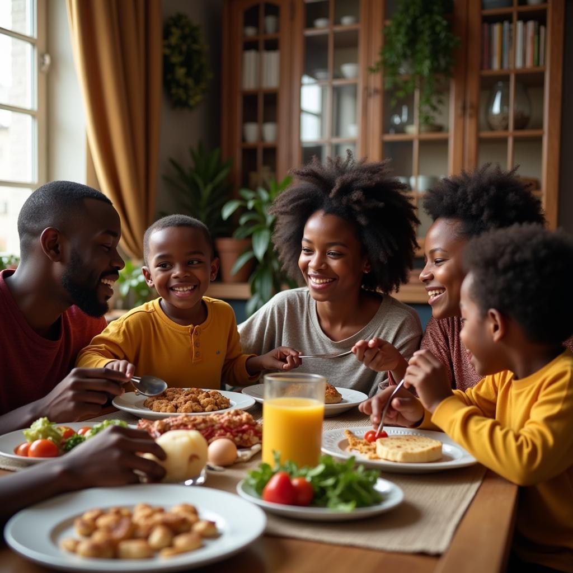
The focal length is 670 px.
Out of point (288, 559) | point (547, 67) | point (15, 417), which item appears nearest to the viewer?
point (288, 559)

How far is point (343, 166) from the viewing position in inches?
89.5

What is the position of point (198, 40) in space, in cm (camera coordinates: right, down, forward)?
(-58, -162, 444)

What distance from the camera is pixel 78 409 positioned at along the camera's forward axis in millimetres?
1369

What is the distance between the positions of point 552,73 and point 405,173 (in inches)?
41.0

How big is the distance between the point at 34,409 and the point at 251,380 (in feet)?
2.56

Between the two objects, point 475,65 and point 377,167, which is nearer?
point 377,167

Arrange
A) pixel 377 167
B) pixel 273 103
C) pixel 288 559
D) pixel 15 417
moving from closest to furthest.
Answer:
pixel 288 559 → pixel 15 417 → pixel 377 167 → pixel 273 103

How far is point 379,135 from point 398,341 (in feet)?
8.55

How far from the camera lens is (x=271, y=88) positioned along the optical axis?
4.71m

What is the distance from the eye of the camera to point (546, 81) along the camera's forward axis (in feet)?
13.2

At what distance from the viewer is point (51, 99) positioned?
3746mm

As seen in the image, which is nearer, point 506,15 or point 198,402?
point 198,402

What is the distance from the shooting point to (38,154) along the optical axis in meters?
3.70

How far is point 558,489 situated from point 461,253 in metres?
0.79

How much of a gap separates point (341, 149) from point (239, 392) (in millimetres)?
3036

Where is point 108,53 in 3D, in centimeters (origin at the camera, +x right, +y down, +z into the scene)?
(-94, -123, 356)

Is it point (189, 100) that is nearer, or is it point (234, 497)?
point (234, 497)

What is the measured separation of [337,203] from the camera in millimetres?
2145

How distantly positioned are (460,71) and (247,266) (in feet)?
5.98

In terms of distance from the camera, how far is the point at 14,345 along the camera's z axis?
161cm

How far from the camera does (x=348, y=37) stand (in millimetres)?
4500

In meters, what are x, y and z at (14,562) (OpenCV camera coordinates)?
(-0.33, 0.33, 0.81)
